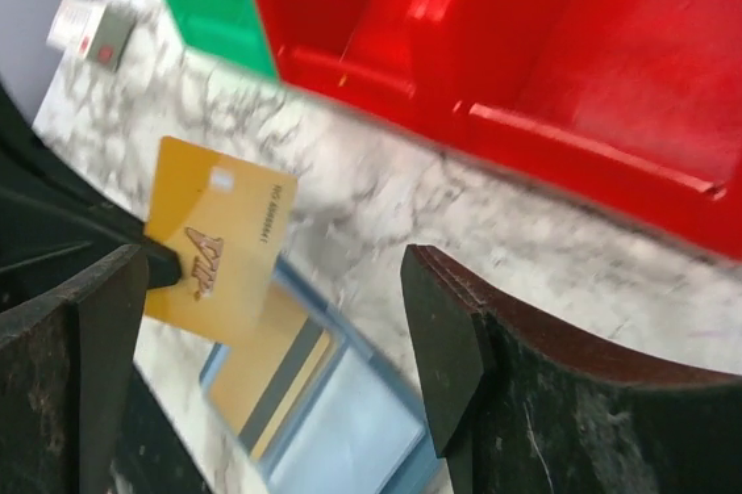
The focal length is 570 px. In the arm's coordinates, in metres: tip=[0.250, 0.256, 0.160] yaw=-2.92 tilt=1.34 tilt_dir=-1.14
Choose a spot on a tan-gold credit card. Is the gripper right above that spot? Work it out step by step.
Tan-gold credit card: pixel (275, 359)
Going straight down, the gripper lands at: (504, 317)
Error right in the image ≈ -0.129 m
Error up in the image ≈ -0.009 m
Image right, in the arm's axes = (cos(yaw), sin(yaw)) = (cos(-2.92), sin(-2.92)) = (-0.976, -0.220)
Image up, in the arm's axes = (-sin(yaw), cos(yaw)) = (0.220, -0.976)
Move = error right * image right + error up * image up = -0.129 * (-0.976, -0.220) + (-0.009) * (0.220, -0.976) = (0.124, 0.037) m
Target = tip + move = (0.250, 0.256) + (0.124, 0.037) = (0.374, 0.293) m
Distance to move = sqrt(0.124^2 + 0.037^2) = 0.129 m
Lined up (within 0.02 m)? 0.129 >= 0.02, so no
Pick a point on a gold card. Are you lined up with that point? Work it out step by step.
Gold card: pixel (221, 200)
Going straight down, the gripper lands at: (504, 317)
Error right in the image ≈ -0.052 m
Error up in the image ≈ 0.036 m
Image right, in the arm's axes = (cos(yaw), sin(yaw)) = (cos(-2.92), sin(-2.92)) = (-0.976, -0.220)
Image up, in the arm's axes = (-sin(yaw), cos(yaw)) = (0.220, -0.976)
Move = error right * image right + error up * image up = -0.052 * (-0.976, -0.220) + 0.036 * (0.220, -0.976) = (0.059, -0.024) m
Target = tip + move = (0.250, 0.256) + (0.059, -0.024) = (0.309, 0.232) m
Distance to move = sqrt(0.059^2 + (-0.024)^2) = 0.064 m
Lined up (within 0.02 m)? 0.064 >= 0.02, so no
